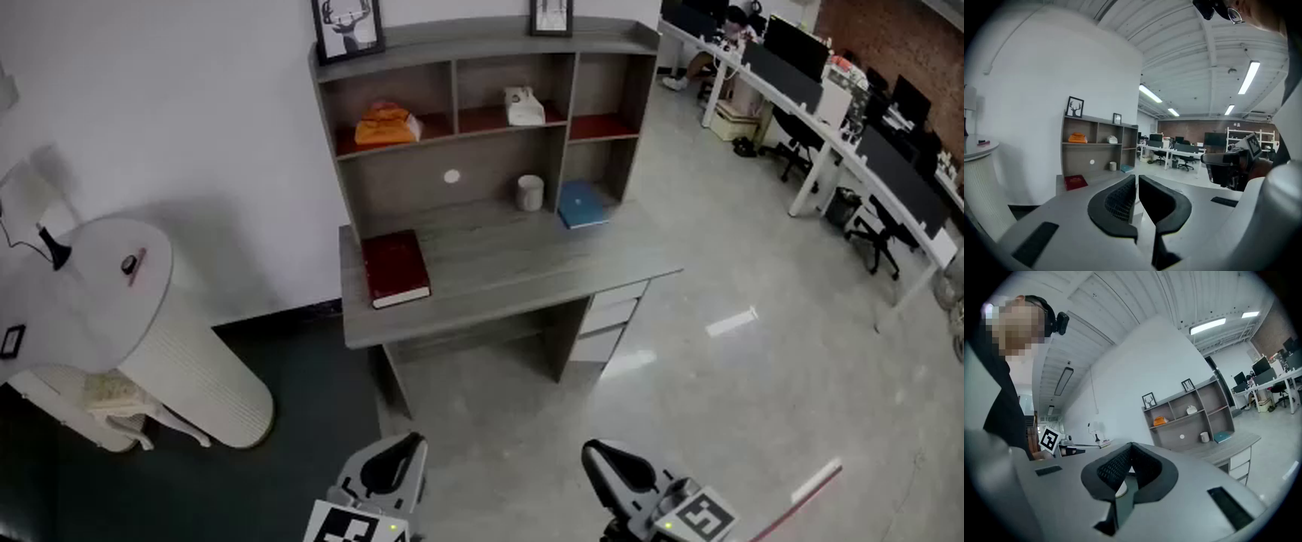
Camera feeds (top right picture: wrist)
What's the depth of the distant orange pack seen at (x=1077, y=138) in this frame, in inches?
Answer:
roughly 25 inches
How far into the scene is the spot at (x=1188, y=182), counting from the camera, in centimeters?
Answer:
roughly 184 centimeters
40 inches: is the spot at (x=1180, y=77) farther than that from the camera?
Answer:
yes
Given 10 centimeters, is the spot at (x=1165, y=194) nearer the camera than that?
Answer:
yes
